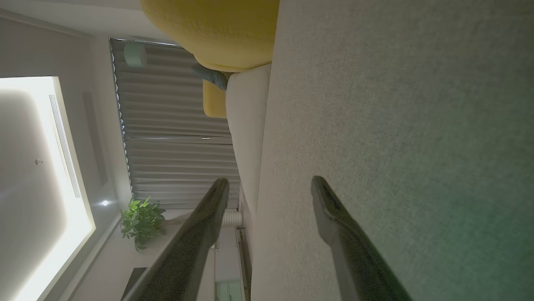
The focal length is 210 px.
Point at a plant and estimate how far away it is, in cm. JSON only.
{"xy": [142, 223], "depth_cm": 320.9}
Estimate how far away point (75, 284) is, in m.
2.548
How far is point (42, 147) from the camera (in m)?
2.317
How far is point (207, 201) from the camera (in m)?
0.089
